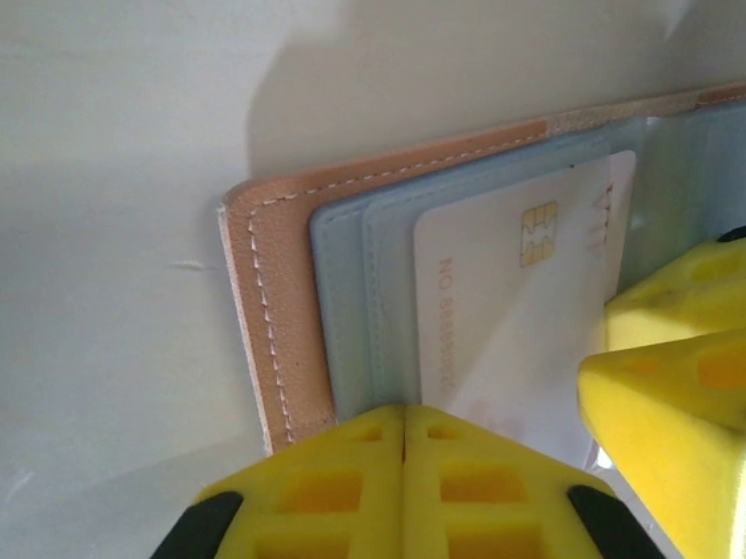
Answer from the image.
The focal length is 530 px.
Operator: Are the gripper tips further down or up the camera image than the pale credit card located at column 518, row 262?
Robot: Down
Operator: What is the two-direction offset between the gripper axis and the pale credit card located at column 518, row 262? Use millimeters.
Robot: Right: 21 mm, up: 26 mm
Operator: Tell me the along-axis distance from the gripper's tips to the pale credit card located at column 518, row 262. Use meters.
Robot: 0.016 m
